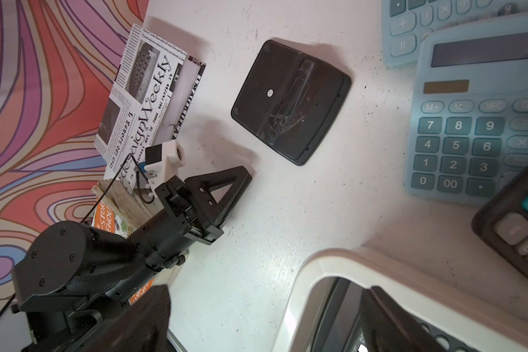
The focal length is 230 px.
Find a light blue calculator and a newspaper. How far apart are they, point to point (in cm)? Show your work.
Light blue calculator: pixel (508, 81), depth: about 19.3 cm
Newspaper: pixel (150, 98), depth: about 39.8 cm
Offset across the image: about 41.4 cm
Depth offset = 39.8 - 19.3 = 20.5 cm
Total distance = sqrt(offset across the image^2 + depth offset^2) = sqrt(41.4^2 + 20.5^2) = 46.2 cm
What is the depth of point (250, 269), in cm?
33.6
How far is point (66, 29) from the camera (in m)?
0.432
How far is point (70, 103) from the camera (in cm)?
47.7
